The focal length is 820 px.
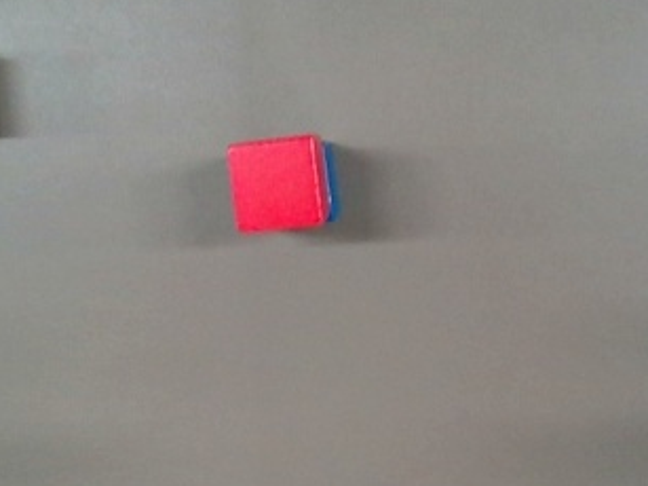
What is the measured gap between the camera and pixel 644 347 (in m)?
0.543

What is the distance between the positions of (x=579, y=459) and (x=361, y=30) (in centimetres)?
32.5

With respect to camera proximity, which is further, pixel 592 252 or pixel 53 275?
pixel 53 275

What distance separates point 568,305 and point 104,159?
1.075 ft

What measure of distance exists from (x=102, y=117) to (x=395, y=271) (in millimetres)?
222

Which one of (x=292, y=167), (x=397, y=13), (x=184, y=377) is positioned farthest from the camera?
(x=184, y=377)

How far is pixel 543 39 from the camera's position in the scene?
526mm

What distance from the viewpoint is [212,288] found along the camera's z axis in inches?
22.27

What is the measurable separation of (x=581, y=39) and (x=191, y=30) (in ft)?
0.816

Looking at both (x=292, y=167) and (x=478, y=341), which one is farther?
(x=478, y=341)

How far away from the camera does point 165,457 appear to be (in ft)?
1.917

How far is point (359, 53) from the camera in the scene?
53.8 centimetres

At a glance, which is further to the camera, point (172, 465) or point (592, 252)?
point (172, 465)

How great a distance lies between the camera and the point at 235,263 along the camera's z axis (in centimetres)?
56.2

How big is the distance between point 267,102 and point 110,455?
0.907 ft

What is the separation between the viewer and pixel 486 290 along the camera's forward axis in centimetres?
54.8

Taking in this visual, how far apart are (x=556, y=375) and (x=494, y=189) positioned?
0.134m

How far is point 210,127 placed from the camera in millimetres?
552

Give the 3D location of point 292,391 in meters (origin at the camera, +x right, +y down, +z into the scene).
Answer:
(-0.022, 0.105, 0.569)

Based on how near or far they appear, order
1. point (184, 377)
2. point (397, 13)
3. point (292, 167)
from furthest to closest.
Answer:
point (184, 377) > point (397, 13) > point (292, 167)

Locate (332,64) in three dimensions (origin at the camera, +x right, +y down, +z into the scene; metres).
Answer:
(0.006, -0.114, 0.540)

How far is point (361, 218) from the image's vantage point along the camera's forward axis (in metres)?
0.550

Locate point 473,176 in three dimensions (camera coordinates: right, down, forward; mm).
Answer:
(98, -43, 540)
